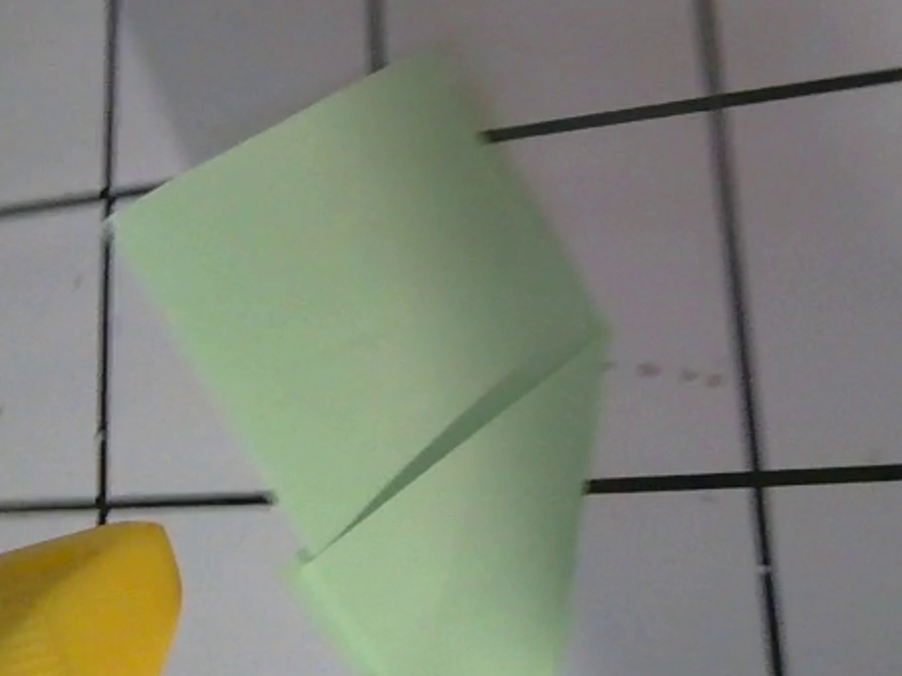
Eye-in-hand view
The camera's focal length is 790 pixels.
<question>Am I to the right of the paper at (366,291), meaning I should slide left? (yes/no)</question>
<answer>yes</answer>
<question>find the forward offset of the paper from the fingertips along the gripper's axis
Give it in centimeters. Use a full sentence.</question>
<answer>Measured along the approach axis, the fingertips are short of the paper by 12.4 cm.</answer>
